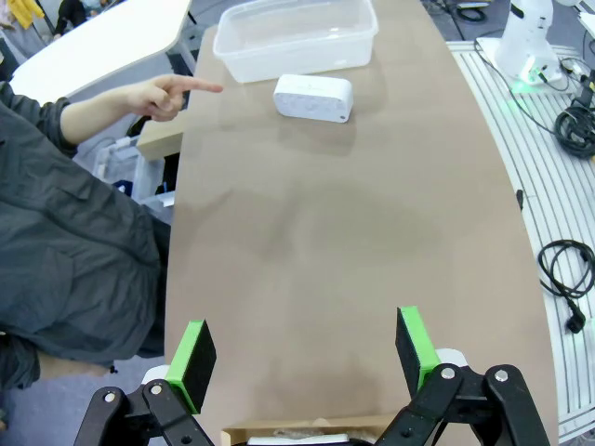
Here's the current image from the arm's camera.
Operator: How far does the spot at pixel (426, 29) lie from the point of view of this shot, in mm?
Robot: I'd estimate 668 mm.
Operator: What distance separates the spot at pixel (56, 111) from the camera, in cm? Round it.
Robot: Maybe 49 cm.
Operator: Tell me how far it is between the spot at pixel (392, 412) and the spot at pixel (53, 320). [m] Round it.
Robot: approx 0.54 m
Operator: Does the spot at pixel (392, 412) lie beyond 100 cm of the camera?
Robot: No.
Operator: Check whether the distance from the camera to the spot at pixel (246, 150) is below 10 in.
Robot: No.
